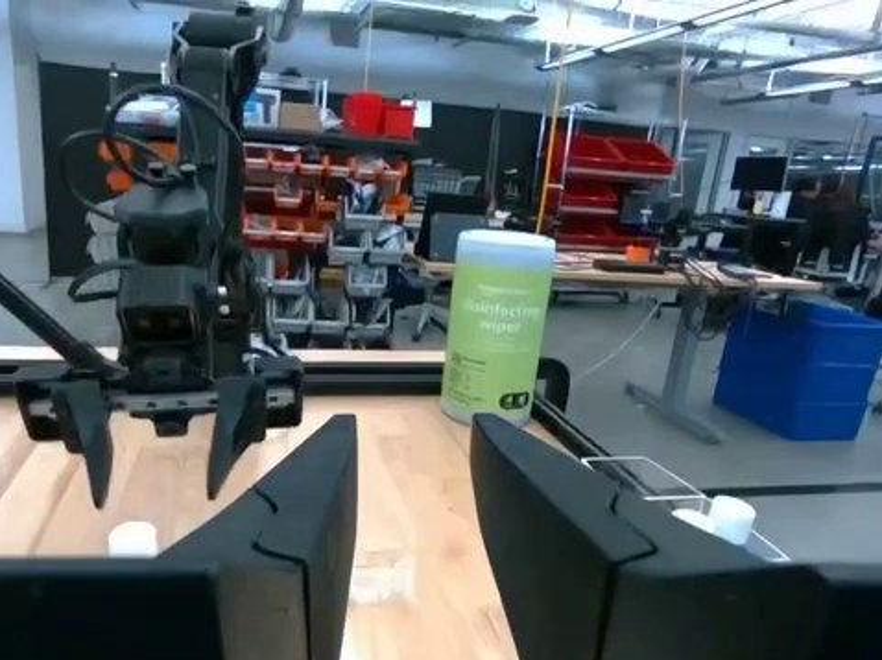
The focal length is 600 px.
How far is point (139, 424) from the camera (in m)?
0.623
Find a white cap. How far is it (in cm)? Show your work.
Pixel: (731, 513)
Edges: (708, 512), (752, 527)
Span in the image = √((752 − 708)² + (527 − 512)²) = 46 px
Actual span ≈ 2.7 cm
Depth = focal length × actual span / span in the image = 600 × 2.7 / 46 = 35.2 cm
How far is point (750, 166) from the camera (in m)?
4.545
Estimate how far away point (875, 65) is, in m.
4.841
